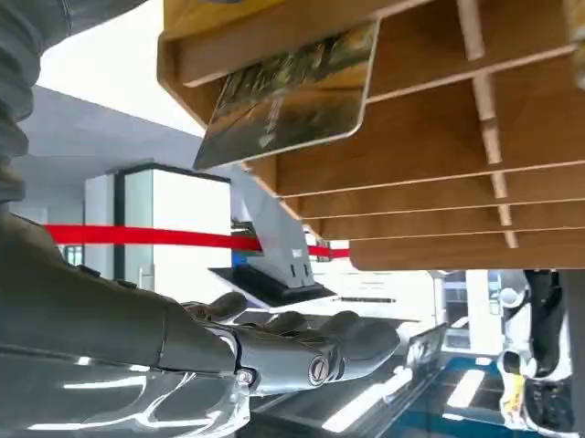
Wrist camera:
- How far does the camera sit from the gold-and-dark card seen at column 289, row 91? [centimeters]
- The gold-and-dark card seen at column 289, row 91 sits about 11.3 centimeters away.
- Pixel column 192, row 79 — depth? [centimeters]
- Maybe 14.4 centimeters.
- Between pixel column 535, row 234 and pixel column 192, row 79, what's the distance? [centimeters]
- Looks like 18.4 centimeters.
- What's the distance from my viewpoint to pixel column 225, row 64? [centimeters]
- Around 13.5 centimeters.
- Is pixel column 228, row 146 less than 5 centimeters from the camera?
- No
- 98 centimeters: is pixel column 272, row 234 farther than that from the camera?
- Yes
